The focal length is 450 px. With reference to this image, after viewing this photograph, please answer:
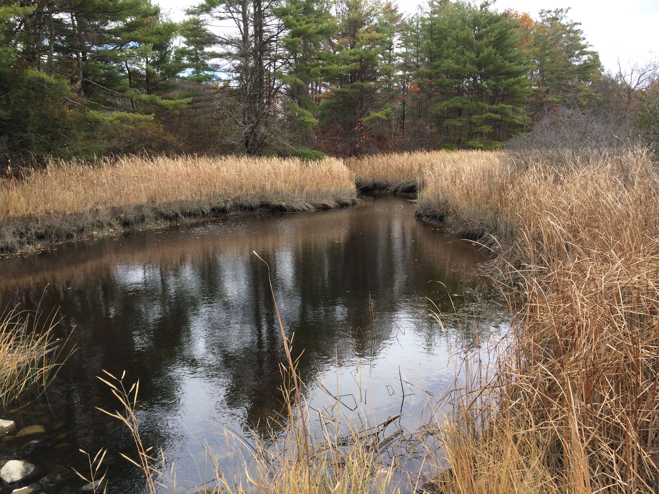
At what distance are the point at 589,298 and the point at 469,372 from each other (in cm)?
115

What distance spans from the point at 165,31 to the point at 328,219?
8.21m

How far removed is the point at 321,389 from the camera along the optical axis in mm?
3299

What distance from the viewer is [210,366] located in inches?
147

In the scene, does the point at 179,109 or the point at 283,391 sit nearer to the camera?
the point at 283,391

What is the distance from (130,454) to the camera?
8.68 ft

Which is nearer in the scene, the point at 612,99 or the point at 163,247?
the point at 163,247

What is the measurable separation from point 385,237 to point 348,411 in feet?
21.0

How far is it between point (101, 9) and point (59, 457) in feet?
48.1

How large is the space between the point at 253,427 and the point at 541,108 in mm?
32213

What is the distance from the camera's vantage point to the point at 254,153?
62.2ft

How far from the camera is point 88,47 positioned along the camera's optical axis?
52.9ft

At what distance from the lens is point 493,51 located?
24.5 metres

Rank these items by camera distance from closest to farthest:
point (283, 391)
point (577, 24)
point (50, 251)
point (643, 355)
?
point (643, 355)
point (283, 391)
point (50, 251)
point (577, 24)

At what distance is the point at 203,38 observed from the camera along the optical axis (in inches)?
725

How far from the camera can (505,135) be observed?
95.7ft

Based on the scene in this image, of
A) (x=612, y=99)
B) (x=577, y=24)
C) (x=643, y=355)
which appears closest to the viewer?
(x=643, y=355)

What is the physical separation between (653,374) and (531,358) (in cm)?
50

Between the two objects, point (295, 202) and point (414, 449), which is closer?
point (414, 449)

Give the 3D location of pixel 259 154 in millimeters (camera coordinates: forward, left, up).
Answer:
(19594, 3052, 4068)

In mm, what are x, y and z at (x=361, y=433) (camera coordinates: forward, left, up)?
(2543, -183, -1060)

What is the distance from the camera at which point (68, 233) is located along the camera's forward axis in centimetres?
905

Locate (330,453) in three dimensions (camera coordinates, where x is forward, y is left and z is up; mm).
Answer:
(2357, -4, -1088)
